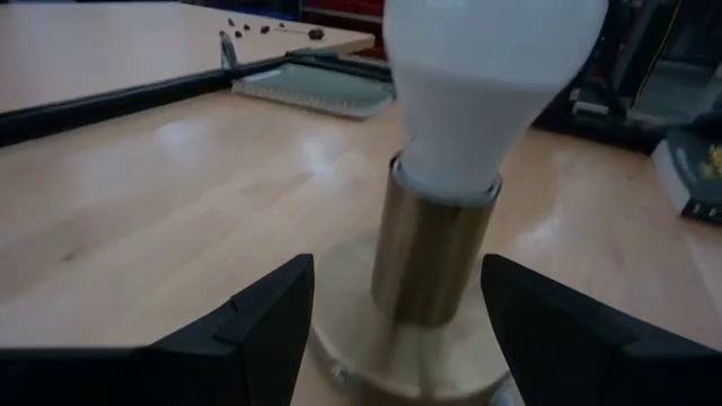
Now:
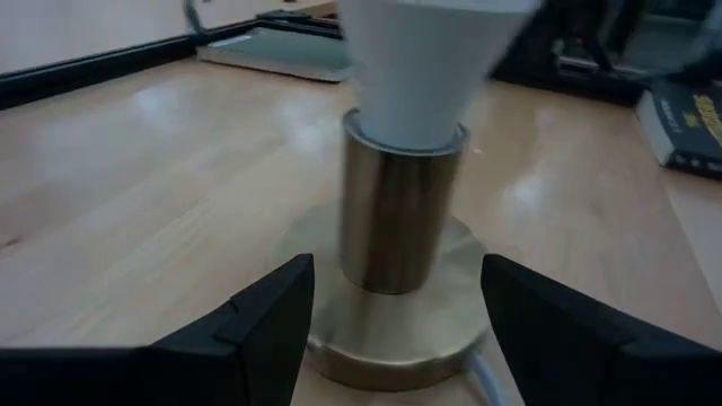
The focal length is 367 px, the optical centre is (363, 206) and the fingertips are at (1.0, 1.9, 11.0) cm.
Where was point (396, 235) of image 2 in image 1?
[429, 271]
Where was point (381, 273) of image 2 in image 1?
[411, 306]
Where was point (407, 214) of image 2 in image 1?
[442, 252]
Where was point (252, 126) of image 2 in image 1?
[283, 159]
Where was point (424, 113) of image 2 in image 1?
[466, 161]
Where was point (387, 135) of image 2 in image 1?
[430, 181]
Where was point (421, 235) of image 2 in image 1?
[452, 272]
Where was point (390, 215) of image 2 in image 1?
[426, 253]
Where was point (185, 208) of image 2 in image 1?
[217, 238]
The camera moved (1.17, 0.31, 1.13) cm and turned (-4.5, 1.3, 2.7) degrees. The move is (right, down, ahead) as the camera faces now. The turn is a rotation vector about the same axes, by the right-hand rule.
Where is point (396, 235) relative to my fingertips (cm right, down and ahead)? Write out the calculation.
In image 1: (429, 271)
Lens distortion: small
Without the rotation = (429, 271) rotated by (4.5, -1.3, -2.7) degrees = (422, 239)
Parallax in x = 422 - 396 = 26 px
Pixels from centre = 422 - 363 = 59 px
Depth = (focal length * move right - pixels from centre * move ahead) / parallax = (367 * 1.17 - 59 * 1.13) / 26 = (429.39 - 66.67) / 26 = 362.72 / 26 = 14.0 cm
Right of the camera = (x - centre x) * depth / focal length = (396 - 363) * 14.0 / 367 = 1.3 cm
Down from the camera = (y - centre y) * depth / focal length = (235 - 206) * 14.0 / 367 = 1.1 cm
From the fingertips = (right, down, depth) - fingertips = (1.3, 1.1, 14.0) - (1.0, 1.9, 11.0) = (0.3, -0.8, 3.0) cm
Between the fingers? no
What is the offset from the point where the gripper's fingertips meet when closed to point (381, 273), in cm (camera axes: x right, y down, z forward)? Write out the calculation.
In image 1: (411, 306)
Lens distortion: small
Without the rotation = (411, 306) rotated by (4.5, -1.3, -2.7) degrees = (406, 273)
Parallax in x = 406 - 381 = 25 px
Pixels from centre = 406 - 363 = 43 px
Depth = (focal length * move right - pixels from centre * move ahead) / parallax = (367 * 1.17 - 43 * 1.13) / 25 = (429.39 - 48.59) / 25 = 380.8 / 25 = 15.2 cm
Right of the camera = (x - centre x) * depth / focal length = (381 - 363) * 15.2 / 367 = 0.7 cm
Down from the camera = (y - centre y) * depth / focal length = (273 - 206) * 15.2 / 367 = 2.8 cm
From the fingertips = (right, down, depth) - fingertips = (0.7, 2.8, 15.2) - (1.0, 1.9, 11.0) = (-0.3, 0.9, 4.2) cm
Between the fingers? no
